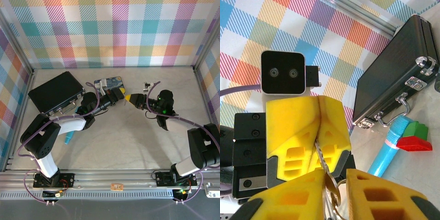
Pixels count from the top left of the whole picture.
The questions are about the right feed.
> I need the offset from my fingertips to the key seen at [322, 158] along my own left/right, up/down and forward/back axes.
Left 0.3 inches, then up 0.3 inches, then forward 0.3 inches.
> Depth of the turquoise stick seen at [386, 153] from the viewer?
15.8 inches.
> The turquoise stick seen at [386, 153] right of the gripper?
Yes.
